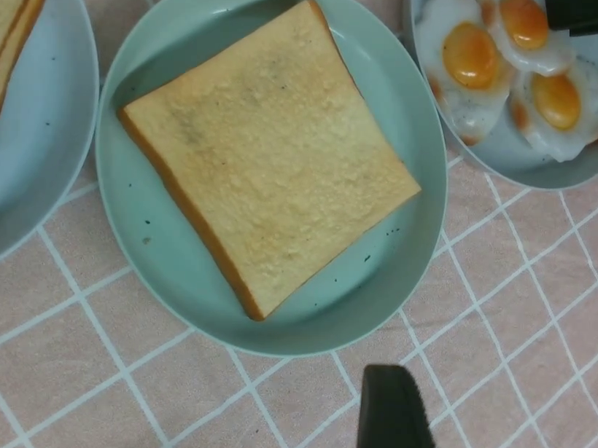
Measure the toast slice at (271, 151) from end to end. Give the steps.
Real size ≈ 11.1 cm
Edge pixels: (215, 56), (334, 257)
Size in the image = sqrt((334 - 215)^2 + (257 - 56)^2) = 234 px
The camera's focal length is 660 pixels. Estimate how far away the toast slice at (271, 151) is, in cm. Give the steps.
Depth = focal length * real size / size in the image = 660 * 11.1 / 234 = 31.3 cm
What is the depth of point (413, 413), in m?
0.098
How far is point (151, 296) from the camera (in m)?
0.301
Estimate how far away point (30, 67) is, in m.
0.283
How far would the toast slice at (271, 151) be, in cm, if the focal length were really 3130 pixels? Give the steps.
Depth = focal length * real size / size in the image = 3130 * 11.1 / 234 = 148.5 cm
